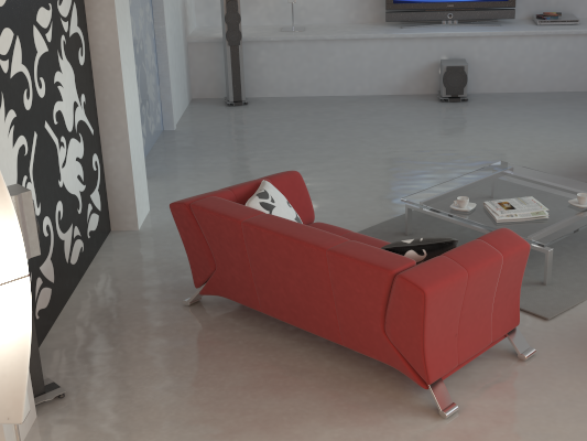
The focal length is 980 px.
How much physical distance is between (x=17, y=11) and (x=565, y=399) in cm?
344

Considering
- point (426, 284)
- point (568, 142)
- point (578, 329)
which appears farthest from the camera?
point (568, 142)

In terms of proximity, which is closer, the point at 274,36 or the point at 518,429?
the point at 518,429

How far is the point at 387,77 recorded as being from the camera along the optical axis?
10236mm

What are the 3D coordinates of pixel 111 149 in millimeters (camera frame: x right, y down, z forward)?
(-1258, -491, 6793)

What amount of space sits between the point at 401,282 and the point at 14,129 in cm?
219

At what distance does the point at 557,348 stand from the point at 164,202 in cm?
344

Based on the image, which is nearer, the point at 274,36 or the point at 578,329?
the point at 578,329

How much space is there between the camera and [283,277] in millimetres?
5061

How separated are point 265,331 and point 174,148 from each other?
144 inches

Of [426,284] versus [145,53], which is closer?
[426,284]

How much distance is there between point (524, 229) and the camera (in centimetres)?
599

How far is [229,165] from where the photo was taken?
8.29 m

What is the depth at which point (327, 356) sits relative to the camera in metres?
5.22

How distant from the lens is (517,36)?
393 inches

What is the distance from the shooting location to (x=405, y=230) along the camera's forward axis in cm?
670

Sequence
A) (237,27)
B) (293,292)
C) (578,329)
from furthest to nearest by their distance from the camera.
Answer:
1. (237,27)
2. (578,329)
3. (293,292)

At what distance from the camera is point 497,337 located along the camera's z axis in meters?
5.03

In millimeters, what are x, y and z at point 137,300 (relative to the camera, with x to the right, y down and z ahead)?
(-950, 486, 5944)

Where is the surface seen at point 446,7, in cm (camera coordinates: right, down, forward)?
(161, -224, 1028)

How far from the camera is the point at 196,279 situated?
5685 millimetres

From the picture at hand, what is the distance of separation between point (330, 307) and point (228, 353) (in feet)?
2.39

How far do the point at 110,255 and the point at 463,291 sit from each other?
285 cm
